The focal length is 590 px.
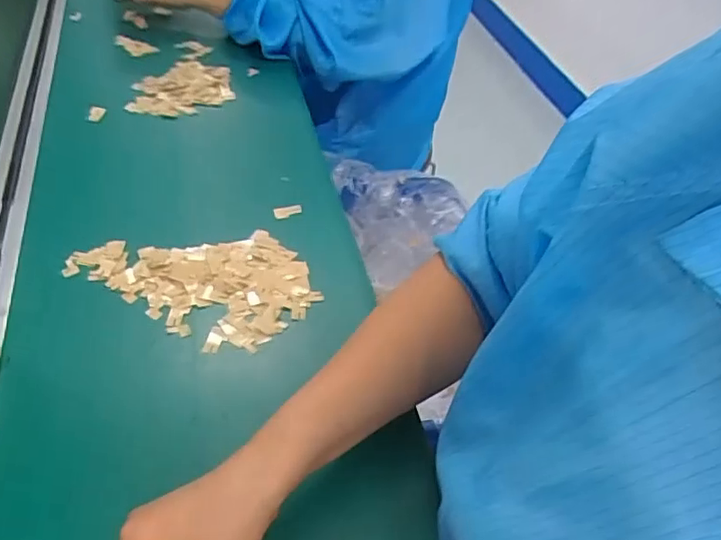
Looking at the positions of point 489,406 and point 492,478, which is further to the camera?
point 489,406

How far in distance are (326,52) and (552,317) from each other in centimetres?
63.3

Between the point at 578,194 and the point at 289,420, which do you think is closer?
the point at 578,194

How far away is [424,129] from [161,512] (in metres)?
0.874

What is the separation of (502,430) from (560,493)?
0.179 feet

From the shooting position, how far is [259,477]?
1.012 ft

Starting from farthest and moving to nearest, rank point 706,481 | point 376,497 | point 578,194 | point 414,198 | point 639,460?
point 414,198, point 376,497, point 578,194, point 639,460, point 706,481

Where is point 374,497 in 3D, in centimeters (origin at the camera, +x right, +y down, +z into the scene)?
(0.9, 15.2, 38.3)

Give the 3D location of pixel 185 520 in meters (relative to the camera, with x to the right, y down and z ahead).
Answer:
(-0.091, 0.130, 0.289)

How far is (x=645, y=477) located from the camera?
21.2 cm

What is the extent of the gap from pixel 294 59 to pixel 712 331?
70.7 centimetres

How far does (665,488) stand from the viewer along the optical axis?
204 mm

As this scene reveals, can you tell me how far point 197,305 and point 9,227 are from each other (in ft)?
0.677

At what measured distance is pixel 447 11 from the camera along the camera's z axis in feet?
2.870

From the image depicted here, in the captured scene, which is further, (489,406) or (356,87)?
(356,87)

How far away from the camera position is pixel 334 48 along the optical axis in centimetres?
80.3

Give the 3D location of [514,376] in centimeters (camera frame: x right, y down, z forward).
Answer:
(7.2, 5.1, 28.3)

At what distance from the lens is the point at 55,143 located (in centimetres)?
80.0

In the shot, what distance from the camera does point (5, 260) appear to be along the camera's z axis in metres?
0.510

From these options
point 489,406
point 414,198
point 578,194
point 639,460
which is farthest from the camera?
point 414,198

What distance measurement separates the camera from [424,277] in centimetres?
40.3

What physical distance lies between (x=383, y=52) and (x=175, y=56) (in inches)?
10.92

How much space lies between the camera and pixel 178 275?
503mm
